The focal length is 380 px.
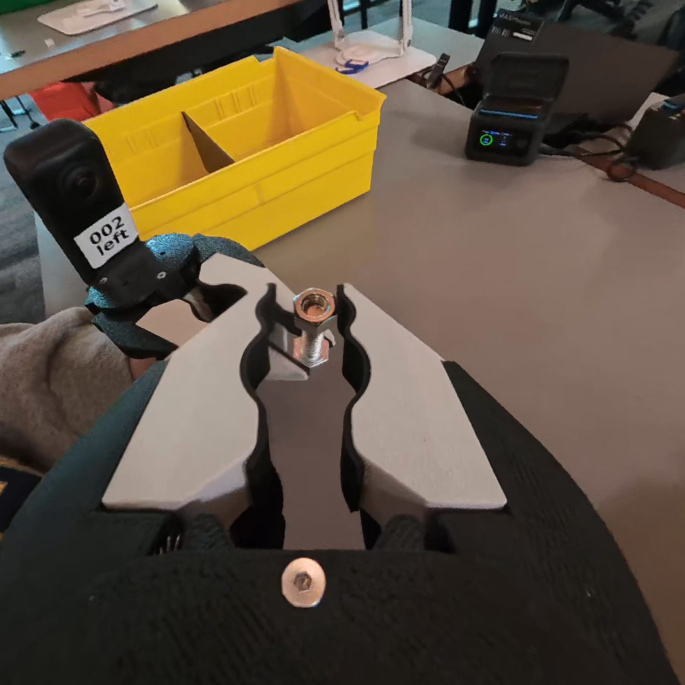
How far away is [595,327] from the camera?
1.033 feet

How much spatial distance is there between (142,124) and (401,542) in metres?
0.502

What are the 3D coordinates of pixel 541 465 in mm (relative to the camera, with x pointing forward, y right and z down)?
(75, 36, 22)

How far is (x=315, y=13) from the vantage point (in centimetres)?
69.2

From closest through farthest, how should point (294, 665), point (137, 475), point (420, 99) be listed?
1. point (294, 665)
2. point (137, 475)
3. point (420, 99)

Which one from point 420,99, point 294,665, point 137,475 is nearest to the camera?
point 294,665

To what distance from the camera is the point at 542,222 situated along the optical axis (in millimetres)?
384

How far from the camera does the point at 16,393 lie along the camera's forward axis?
0.784 ft

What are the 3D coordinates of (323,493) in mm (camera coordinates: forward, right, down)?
(258, -15, 100)

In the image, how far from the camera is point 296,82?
437 millimetres

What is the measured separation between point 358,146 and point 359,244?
0.095 m

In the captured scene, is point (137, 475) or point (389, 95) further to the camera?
point (389, 95)

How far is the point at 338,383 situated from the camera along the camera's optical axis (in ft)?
0.988

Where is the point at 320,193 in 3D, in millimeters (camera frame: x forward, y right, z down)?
(384, -24, -156)

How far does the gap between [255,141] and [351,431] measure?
0.517 metres

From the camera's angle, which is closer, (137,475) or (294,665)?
(294,665)

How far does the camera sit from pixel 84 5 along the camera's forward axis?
620 mm

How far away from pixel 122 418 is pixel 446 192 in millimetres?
422

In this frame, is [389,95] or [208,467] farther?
[389,95]

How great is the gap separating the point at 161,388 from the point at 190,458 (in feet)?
0.073

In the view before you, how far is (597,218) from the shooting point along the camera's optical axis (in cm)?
38.1

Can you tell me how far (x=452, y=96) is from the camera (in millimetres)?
610

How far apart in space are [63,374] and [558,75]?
1.750 ft
